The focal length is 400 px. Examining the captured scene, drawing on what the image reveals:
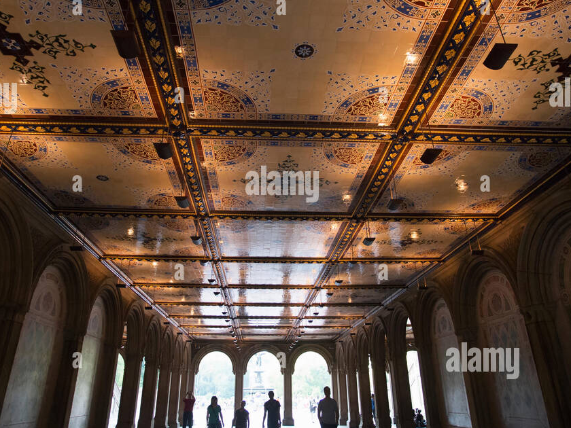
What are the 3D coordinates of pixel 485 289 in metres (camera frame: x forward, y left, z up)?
(8.61, -4.25, -1.59)

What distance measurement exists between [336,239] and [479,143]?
147 inches

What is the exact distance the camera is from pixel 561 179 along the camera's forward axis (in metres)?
6.01

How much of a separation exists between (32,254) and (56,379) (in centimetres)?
314

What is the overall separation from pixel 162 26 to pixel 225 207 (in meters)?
3.74

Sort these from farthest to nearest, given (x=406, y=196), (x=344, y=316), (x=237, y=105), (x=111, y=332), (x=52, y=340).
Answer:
(x=344, y=316) → (x=111, y=332) → (x=52, y=340) → (x=406, y=196) → (x=237, y=105)

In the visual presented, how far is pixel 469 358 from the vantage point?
888 cm

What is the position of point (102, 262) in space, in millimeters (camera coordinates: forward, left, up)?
(9583, 4357, -1156)

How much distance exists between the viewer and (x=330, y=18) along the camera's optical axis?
342cm

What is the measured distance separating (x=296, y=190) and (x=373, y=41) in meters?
2.92

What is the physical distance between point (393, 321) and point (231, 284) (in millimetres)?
5512

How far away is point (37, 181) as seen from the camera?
617 cm

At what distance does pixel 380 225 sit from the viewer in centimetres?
764

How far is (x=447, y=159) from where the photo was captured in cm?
562

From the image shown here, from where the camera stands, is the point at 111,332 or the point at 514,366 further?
the point at 111,332

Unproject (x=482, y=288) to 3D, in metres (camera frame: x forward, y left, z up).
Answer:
(8.75, -4.24, -1.60)

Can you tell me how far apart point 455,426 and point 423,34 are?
32.1ft

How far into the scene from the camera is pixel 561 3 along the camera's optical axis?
3388 mm

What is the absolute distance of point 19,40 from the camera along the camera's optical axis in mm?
3671

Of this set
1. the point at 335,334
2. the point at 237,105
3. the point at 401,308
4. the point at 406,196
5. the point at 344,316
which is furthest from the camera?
the point at 335,334

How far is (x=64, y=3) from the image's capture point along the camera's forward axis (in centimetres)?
328

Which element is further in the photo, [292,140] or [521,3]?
[292,140]

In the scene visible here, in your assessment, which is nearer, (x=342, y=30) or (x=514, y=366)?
(x=342, y=30)
